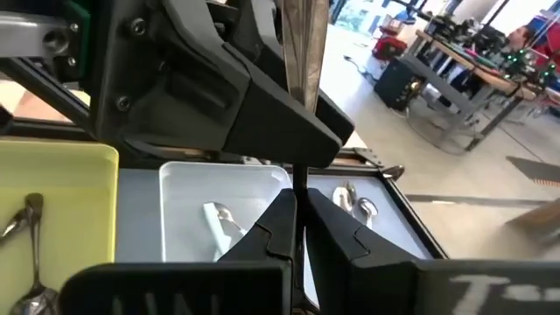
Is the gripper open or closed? The gripper is closed.
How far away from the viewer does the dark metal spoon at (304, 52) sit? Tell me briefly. It's about 9 centimeters away.
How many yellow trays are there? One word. One
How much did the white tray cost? I can't tell the white tray's price from the photo.
